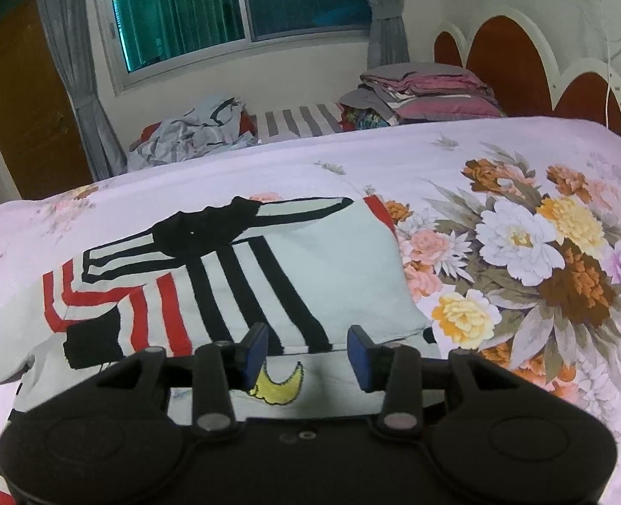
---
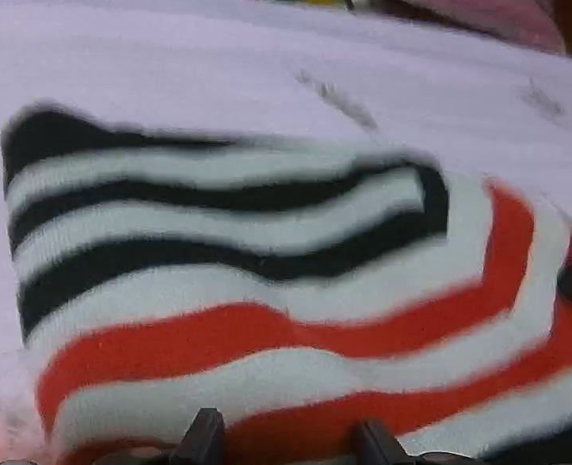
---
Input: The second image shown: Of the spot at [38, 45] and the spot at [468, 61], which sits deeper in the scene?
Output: The spot at [468, 61] is the more distant one.
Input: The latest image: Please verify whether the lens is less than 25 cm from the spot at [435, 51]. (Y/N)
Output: N
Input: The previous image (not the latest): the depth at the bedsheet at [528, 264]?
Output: I'd say 28.2 cm.
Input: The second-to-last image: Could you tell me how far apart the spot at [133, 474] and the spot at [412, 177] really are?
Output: About 46.5 cm apart.
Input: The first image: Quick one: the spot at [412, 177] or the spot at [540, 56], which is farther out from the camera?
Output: That's the spot at [540, 56].
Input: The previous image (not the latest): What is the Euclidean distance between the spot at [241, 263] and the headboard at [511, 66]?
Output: 141.2 cm
